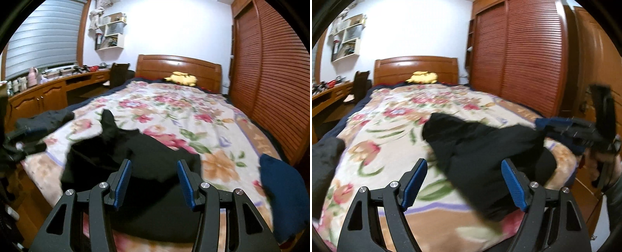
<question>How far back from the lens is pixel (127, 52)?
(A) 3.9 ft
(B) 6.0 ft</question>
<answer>B</answer>
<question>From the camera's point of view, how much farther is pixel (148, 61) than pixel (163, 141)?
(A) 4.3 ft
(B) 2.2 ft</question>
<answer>A</answer>
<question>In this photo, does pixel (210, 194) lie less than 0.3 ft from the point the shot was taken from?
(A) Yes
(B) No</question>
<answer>A</answer>
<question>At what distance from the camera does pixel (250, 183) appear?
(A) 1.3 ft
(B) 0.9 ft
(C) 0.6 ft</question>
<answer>B</answer>
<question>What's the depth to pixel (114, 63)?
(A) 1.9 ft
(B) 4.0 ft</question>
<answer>B</answer>
